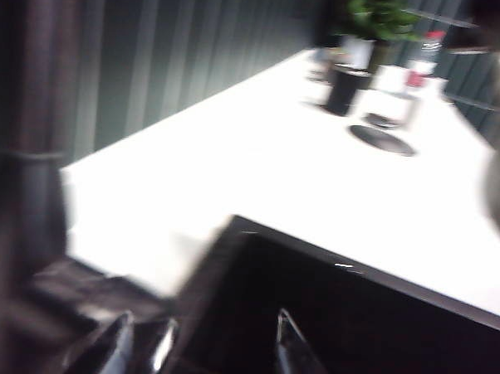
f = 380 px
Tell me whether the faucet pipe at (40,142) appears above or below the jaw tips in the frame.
Above.
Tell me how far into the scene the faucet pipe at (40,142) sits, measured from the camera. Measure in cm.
Approx. 14.4 cm.
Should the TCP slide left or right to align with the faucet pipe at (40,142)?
Left.
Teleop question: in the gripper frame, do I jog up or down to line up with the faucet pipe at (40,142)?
Up.
